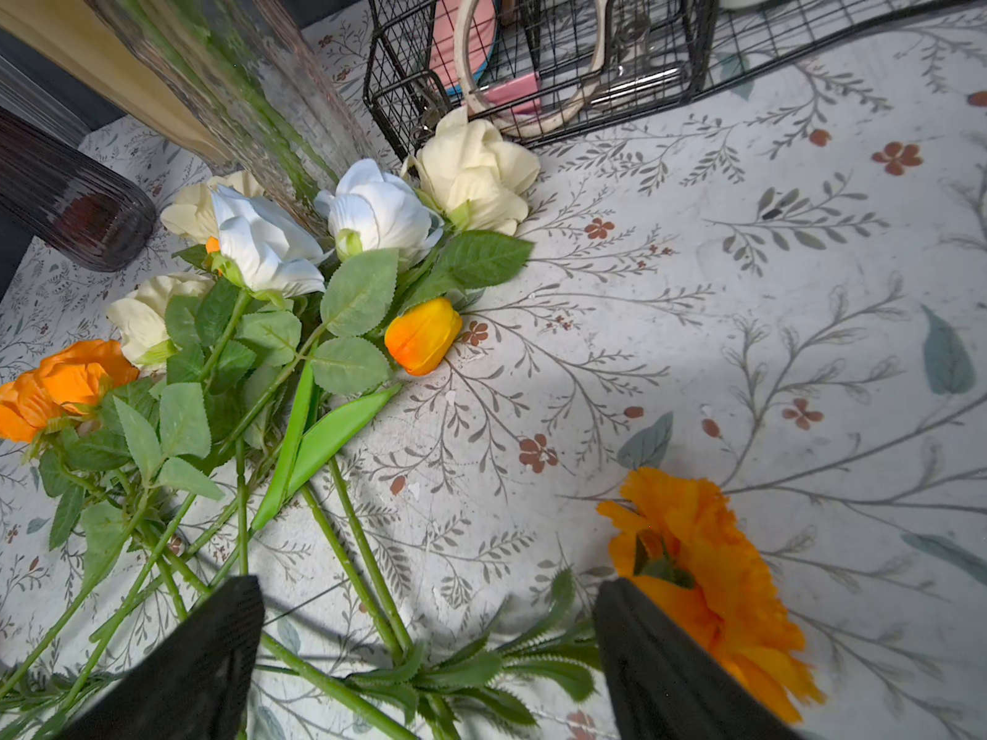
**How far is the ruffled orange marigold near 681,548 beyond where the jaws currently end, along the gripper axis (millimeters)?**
Around 40 mm

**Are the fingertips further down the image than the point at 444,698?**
No

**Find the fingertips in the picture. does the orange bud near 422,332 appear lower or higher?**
Higher

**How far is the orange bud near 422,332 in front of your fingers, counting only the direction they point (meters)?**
Around 0.151 m

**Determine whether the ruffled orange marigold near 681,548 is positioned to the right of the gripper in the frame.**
Yes

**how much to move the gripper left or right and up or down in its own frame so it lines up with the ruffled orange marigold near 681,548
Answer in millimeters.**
87 mm right / 31 mm down

